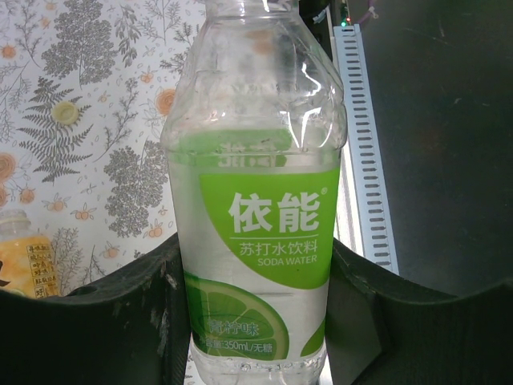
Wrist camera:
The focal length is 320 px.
<question>What's the minimum gripper opening that fits around the green label at (273, 218)?</question>
<answer>~35mm</answer>
<question>Guess how far the green label at (273, 218) is from the lens.</question>
<answer>~89mm</answer>
<question>How far does the camera sit from the bottle at (255, 130)?</question>
<answer>~81mm</answer>
